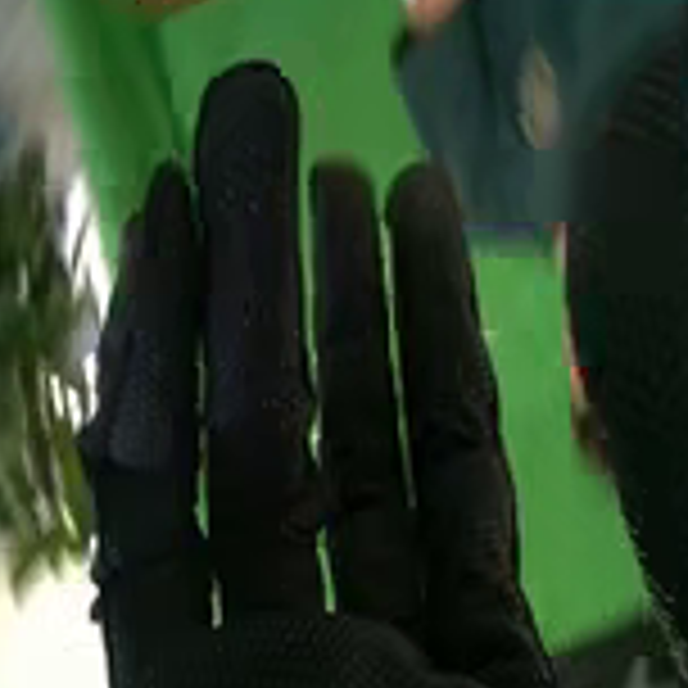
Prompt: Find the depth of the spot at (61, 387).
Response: 2.57 meters.

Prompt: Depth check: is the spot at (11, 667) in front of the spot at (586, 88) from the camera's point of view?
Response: No.

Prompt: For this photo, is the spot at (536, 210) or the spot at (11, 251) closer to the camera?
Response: The spot at (536, 210).

